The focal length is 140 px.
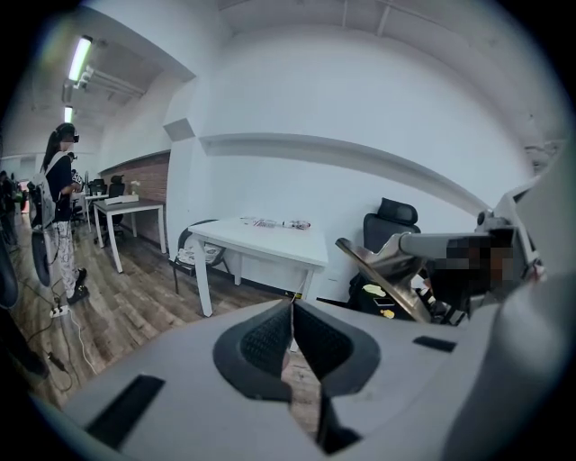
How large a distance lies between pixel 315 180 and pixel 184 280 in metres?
1.70

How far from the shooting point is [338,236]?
1141mm

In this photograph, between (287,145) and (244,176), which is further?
(244,176)

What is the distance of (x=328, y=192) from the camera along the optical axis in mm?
1081

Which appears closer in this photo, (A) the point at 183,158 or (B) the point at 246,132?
(B) the point at 246,132

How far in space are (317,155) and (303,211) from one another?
488 mm

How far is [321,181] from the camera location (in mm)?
1073

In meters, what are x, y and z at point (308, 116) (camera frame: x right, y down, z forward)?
(0.144, -0.860, 0.839)

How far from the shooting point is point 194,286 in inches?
47.53

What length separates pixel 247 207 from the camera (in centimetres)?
124.8

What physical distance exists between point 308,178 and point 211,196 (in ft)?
3.33

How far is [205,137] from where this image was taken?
1.03 metres

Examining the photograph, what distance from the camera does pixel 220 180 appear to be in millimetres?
1246

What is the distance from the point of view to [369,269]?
6.70 inches

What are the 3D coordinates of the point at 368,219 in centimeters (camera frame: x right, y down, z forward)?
(59.4, -8.6, 92.9)

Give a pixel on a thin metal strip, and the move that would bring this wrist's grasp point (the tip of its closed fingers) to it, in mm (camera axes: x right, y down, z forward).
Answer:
(382,273), offset (120, 5, 51)

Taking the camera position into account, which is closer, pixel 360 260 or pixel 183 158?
pixel 360 260

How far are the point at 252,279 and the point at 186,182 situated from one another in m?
1.22
